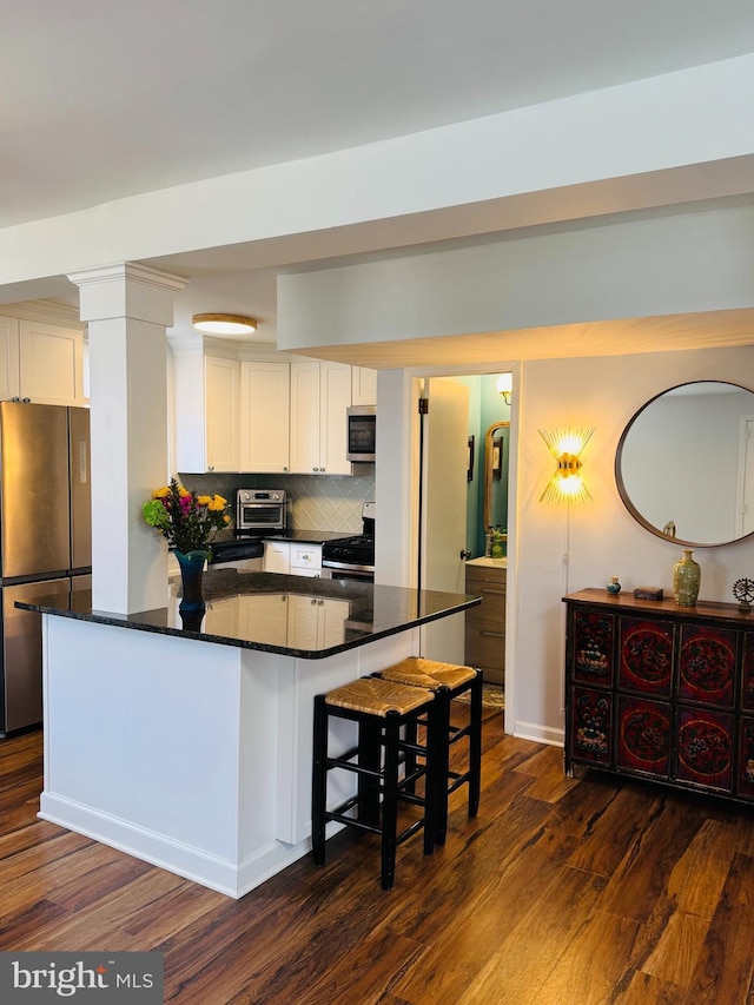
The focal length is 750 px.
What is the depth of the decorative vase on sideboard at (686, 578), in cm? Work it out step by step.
Opposite edges: (689, 548), (684, 607)
Physical size ≈ 26.7 cm
Size in the image = √((689 − 684)² + (607 − 548)²) = 59 px
Distance = focal length × physical size / size in the image = 750 × 26.7 / 59 = 339.4 cm
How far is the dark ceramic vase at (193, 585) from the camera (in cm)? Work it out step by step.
Opposite edges: (190, 551), (195, 613)
Physical size ≈ 24.5 cm
Size in the image = √((195 − 190)² + (613 − 551)²) = 62 px
Distance = focal length × physical size / size in the image = 750 × 24.5 / 62 = 296.4 cm
